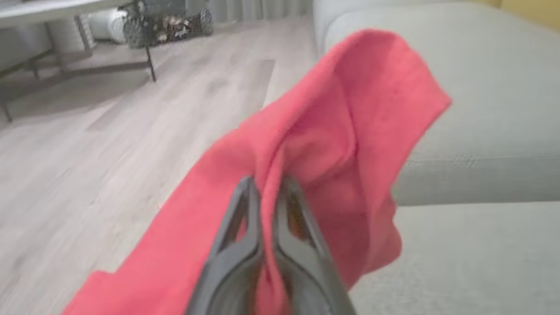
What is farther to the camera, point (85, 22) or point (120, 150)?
point (85, 22)

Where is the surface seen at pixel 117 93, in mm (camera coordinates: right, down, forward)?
(-830, -328, 2045)

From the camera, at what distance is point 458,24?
41.98 inches

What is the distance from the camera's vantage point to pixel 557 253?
1.040 feet

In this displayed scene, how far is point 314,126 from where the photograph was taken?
0.112 meters

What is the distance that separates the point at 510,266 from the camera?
308mm

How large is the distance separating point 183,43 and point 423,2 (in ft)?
6.280

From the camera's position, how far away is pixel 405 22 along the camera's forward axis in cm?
114.0

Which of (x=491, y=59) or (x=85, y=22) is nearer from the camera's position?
(x=491, y=59)

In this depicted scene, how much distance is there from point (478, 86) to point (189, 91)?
1.492 m

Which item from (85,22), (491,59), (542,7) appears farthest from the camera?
(85,22)

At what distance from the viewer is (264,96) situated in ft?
5.855

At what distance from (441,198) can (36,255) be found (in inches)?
36.43

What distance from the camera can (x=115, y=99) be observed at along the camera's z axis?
195.1cm

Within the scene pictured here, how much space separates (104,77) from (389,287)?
239.0 centimetres

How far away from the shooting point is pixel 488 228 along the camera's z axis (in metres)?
0.356

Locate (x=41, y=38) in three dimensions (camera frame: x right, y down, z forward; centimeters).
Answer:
(-149.4, -74.6, 245.8)

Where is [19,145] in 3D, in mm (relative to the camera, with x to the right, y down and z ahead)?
(-1042, -50, 1574)

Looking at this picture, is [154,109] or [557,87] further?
[154,109]

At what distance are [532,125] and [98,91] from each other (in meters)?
2.044

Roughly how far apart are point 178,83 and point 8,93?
3.301 ft

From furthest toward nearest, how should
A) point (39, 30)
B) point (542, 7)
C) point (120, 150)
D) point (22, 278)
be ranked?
point (39, 30)
point (120, 150)
point (542, 7)
point (22, 278)

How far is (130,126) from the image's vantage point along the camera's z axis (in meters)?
1.619
